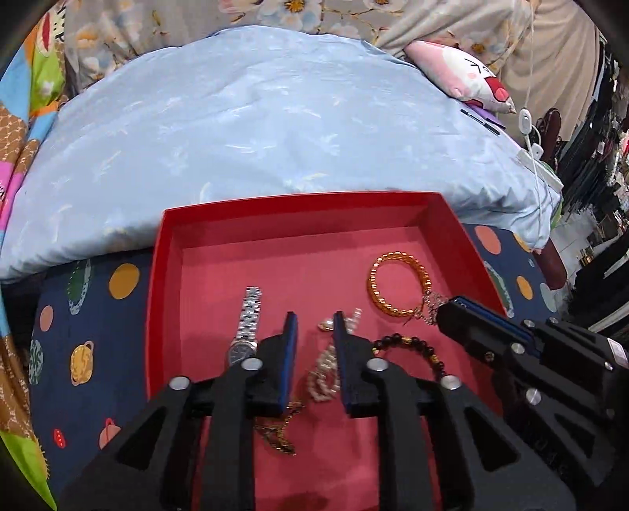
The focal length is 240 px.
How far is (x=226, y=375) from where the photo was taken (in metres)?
0.069

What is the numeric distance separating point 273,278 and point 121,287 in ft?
0.458

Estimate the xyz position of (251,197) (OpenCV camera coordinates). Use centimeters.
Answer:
(-5.0, -4.6, 18.2)

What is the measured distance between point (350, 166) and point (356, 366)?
19.3 cm

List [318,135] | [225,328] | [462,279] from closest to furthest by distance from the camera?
[225,328], [462,279], [318,135]

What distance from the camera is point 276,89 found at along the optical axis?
12.54 inches

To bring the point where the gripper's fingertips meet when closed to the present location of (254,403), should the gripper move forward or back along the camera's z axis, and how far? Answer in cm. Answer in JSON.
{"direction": "back", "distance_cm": 7.0}

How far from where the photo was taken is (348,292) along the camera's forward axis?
18.8 cm

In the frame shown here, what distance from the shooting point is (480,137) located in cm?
39.9

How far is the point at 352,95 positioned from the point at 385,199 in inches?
10.94

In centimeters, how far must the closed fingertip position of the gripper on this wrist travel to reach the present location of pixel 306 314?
4.4

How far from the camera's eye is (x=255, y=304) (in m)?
0.166

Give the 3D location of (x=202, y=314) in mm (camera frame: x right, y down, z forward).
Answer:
(-83, 43, 161)

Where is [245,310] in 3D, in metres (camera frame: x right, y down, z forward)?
(-0.048, 0.038, 0.161)

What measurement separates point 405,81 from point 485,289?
0.651m

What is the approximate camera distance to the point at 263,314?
169mm

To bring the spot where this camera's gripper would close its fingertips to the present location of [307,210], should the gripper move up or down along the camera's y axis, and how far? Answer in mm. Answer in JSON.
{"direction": "up", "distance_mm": 70}

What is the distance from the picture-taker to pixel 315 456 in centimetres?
11.8

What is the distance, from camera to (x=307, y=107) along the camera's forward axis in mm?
289

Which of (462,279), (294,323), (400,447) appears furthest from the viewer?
(462,279)

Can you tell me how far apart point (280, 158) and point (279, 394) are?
202 millimetres

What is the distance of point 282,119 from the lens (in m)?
0.259

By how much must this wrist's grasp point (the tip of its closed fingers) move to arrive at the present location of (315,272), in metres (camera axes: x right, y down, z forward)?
(0.001, -0.021, 0.063)

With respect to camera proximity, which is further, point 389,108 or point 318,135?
point 389,108

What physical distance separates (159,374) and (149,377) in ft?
0.042

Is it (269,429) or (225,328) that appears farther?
(225,328)

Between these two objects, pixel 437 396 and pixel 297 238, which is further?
pixel 297 238
